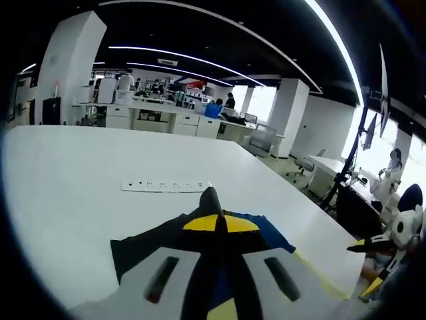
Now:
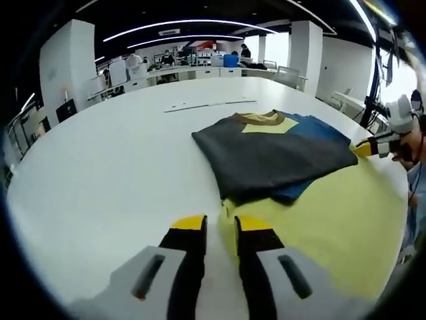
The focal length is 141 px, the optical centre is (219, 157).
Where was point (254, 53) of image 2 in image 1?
[239, 102]
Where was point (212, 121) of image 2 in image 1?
[157, 221]
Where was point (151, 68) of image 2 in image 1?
[139, 93]
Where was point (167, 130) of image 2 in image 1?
[117, 220]
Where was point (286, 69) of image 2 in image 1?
[265, 127]
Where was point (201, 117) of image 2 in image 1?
[149, 210]
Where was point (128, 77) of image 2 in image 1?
[114, 100]
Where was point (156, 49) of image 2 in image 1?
[151, 74]
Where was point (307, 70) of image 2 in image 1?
[285, 128]
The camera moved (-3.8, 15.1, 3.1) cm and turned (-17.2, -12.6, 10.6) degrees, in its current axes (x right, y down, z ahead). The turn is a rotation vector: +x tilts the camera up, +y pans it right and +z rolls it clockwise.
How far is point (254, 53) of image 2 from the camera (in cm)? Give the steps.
In image 1: (239, 102)
Lens distortion: too large to triangulate
Depth ≈ 491.7 cm
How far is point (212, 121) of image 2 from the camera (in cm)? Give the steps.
In image 1: (157, 221)
Lens distortion: too large to triangulate
Depth ≈ 30.1 cm
